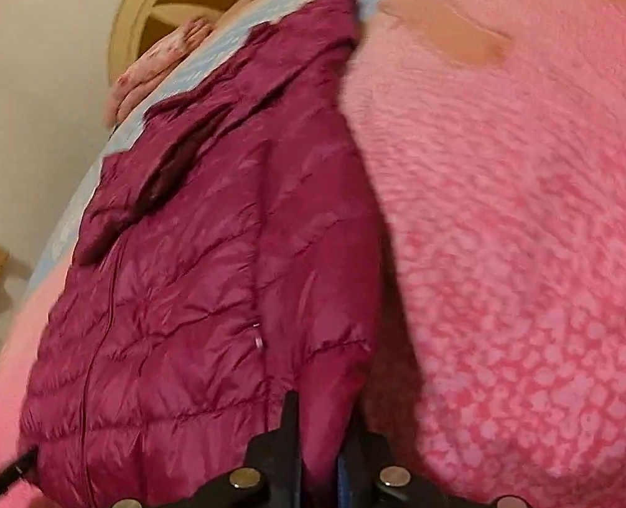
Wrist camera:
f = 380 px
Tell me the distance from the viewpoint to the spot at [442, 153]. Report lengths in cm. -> approximately 15.1 cm
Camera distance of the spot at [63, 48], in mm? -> approximately 1654 mm
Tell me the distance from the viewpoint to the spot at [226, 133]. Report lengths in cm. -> approximately 29.1 cm
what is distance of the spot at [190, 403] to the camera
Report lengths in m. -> approximately 0.131 m
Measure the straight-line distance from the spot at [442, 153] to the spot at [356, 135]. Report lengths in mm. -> approximately 58 mm
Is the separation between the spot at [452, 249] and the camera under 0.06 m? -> no
